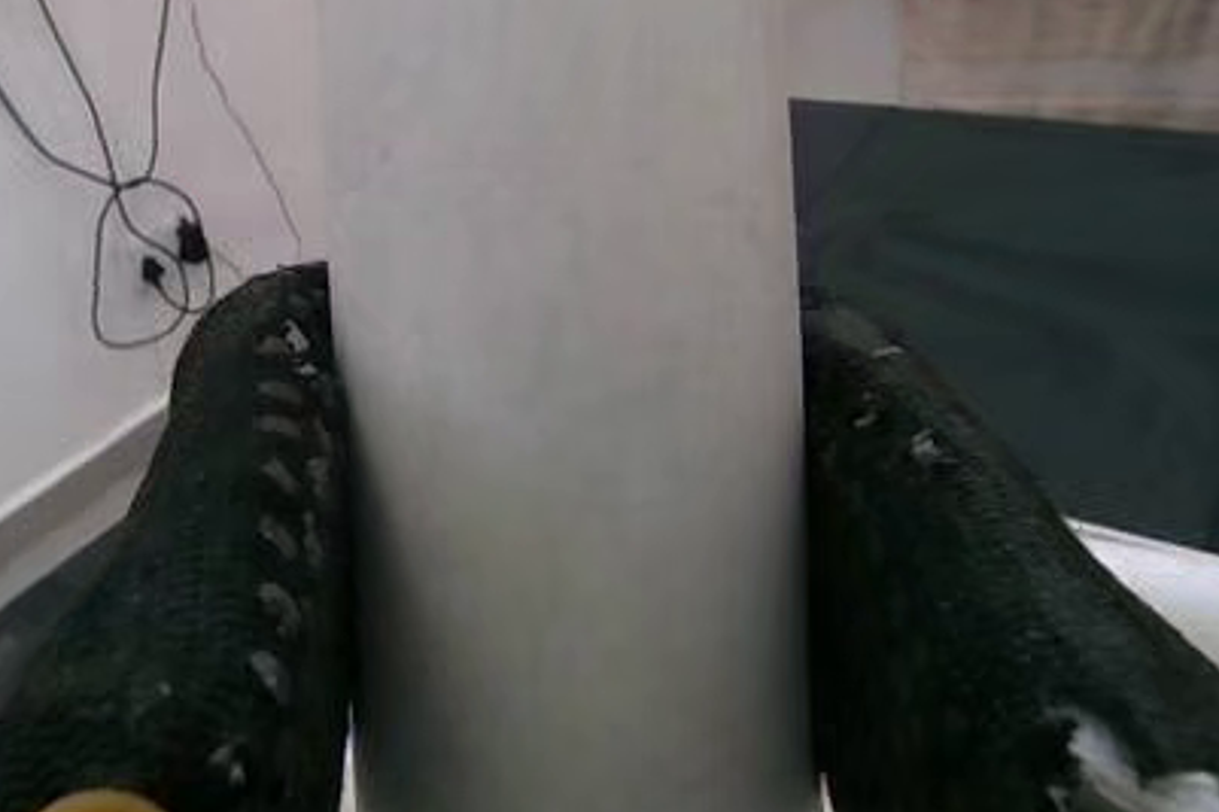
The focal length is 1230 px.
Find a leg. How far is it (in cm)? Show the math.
Pixel: (554, 320)
Edge pixels: (334, 296), (796, 274)
Size in pixels = √((796 - 334)² + (296 - 274)²) = 463 px
Physical size ≈ 3.0 cm
Depth = focal length · physical size / size in pixels = 1230 · 3.0 / 463 = 8.0 cm
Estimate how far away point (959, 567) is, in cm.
6.4
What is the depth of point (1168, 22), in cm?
87.0
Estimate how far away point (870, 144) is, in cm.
68.4
